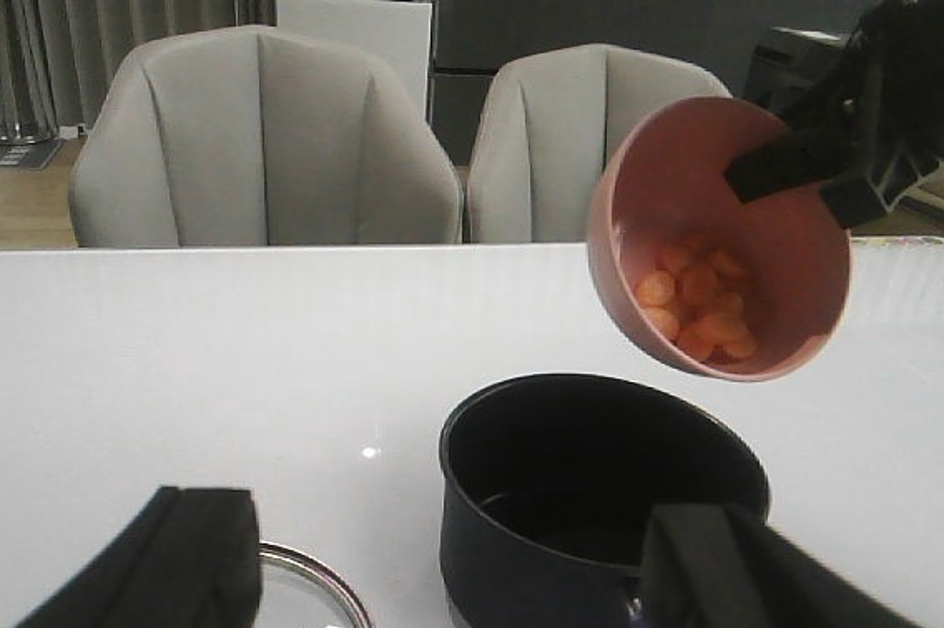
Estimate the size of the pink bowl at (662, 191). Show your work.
Real span ≈ 12.7 cm
Edges: (642, 123), (784, 373)
Span in pixels = √((784 - 642)² + (373 - 123)²) = 288 px
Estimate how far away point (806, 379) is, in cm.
70.2
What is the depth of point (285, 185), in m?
1.12
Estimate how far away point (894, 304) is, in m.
0.86
